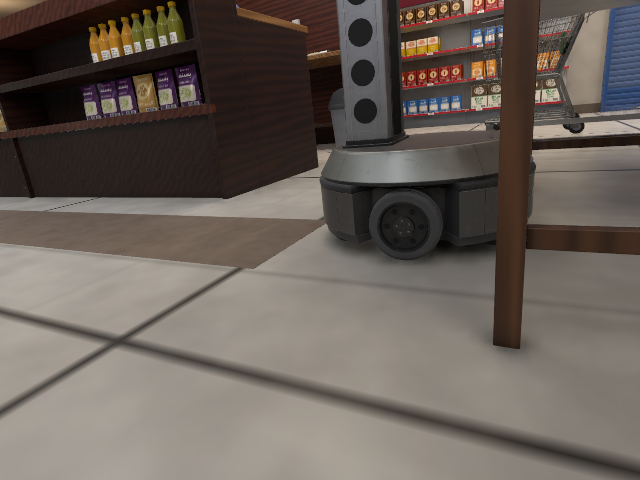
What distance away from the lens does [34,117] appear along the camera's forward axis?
8.917 feet

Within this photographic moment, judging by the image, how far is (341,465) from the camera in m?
0.42

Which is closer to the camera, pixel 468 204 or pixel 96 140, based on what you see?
pixel 468 204

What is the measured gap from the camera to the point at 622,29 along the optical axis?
16.012 ft

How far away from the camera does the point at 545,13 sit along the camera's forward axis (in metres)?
2.06

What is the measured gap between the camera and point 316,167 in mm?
2736

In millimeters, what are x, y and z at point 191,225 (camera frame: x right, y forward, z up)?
(-481, 1505, 54)

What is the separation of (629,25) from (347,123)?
5737mm

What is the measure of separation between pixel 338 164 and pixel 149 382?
2.126 ft

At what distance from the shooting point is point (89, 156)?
2359 mm

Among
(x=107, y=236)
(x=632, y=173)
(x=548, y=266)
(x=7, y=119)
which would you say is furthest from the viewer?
(x=7, y=119)

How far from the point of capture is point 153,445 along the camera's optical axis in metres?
0.47

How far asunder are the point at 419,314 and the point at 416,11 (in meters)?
6.00

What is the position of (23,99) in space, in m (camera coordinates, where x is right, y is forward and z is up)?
(-1.957, 2.654, 0.928)

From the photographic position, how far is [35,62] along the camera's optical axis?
268.1cm

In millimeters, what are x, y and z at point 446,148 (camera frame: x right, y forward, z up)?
(274, 869, 198)

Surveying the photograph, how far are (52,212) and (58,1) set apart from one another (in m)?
1.07

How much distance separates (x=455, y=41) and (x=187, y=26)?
15.911 feet

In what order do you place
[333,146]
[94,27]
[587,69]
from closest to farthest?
[94,27]
[333,146]
[587,69]

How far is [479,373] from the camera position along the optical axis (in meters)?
0.54

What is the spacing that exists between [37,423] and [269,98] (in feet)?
6.47

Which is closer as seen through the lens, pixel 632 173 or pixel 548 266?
pixel 548 266

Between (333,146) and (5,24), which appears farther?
(333,146)
